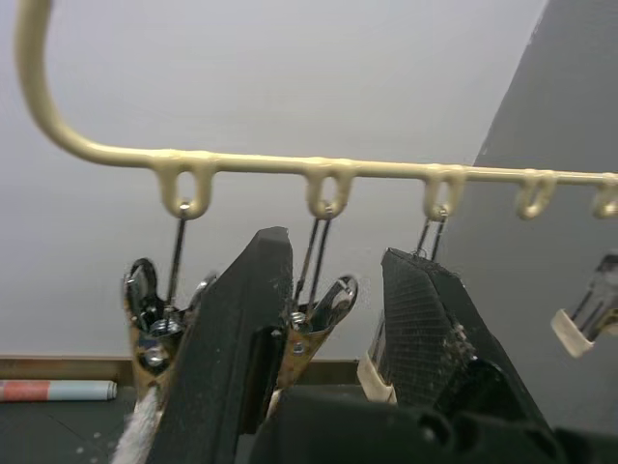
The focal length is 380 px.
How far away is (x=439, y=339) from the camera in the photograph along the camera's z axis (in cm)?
7.1

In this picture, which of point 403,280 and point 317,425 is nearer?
point 317,425

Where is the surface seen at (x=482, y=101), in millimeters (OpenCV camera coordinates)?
(319, -241, 697)

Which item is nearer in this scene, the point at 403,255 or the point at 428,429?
the point at 428,429

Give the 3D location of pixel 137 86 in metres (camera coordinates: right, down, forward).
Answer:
(-0.252, -0.213, 0.555)

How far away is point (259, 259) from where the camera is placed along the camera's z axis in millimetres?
82

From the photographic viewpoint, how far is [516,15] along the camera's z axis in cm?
62.3

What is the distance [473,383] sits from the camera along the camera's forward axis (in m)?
0.06

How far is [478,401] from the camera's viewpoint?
6.5 centimetres

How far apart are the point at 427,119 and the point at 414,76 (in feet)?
0.28

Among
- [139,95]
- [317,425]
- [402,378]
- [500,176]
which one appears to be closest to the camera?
[317,425]

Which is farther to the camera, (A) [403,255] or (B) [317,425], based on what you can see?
(A) [403,255]

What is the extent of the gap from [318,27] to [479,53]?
0.29m

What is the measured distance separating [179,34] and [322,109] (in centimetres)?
24.1

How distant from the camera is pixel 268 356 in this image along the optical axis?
0.07 meters

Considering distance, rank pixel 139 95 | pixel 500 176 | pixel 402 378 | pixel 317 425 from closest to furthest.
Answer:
pixel 317 425 < pixel 402 378 < pixel 500 176 < pixel 139 95

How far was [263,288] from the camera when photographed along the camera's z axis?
73 mm

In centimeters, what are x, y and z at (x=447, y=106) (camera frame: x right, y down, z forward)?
(25.2, -22.8, 69.1)

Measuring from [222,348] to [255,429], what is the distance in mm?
14

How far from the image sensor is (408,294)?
8.7 centimetres

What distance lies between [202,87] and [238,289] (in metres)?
0.57

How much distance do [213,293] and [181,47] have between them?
1.863 feet

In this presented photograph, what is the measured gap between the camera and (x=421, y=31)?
0.60 meters
